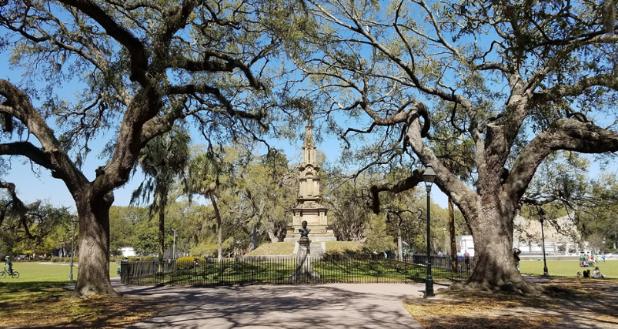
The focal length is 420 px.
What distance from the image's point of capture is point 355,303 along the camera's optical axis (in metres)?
13.0

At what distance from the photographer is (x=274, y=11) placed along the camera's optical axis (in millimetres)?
13688

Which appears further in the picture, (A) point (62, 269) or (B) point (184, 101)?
(A) point (62, 269)

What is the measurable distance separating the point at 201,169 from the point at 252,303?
18920 millimetres

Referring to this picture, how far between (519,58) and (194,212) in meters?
41.1

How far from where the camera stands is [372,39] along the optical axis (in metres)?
16.6

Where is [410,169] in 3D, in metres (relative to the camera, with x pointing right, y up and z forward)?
(5.71, -0.30, 23.70)

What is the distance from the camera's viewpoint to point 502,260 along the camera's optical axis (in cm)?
1437

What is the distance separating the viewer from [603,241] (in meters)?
76.0

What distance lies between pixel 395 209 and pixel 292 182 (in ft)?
41.8

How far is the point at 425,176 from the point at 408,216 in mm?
36135

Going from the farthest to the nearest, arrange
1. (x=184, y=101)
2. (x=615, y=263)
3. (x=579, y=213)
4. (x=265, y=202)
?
(x=615, y=263) > (x=265, y=202) > (x=579, y=213) > (x=184, y=101)

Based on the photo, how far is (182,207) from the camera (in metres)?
46.4

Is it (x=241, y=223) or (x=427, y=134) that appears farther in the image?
(x=241, y=223)

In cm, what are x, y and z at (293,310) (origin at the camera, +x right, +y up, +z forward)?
(-42, -397, 1146)

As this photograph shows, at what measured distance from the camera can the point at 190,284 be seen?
68.2 feet

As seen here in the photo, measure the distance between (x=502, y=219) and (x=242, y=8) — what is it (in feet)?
39.5

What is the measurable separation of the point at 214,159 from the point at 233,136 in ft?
7.37

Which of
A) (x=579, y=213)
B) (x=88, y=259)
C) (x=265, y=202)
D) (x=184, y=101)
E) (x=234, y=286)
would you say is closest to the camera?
(x=88, y=259)

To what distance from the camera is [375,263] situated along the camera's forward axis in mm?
26469

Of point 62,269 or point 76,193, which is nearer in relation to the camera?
point 76,193

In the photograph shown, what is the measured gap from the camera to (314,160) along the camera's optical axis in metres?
39.7

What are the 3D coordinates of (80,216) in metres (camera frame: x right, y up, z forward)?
(-7.67, -1.76, 14.16)
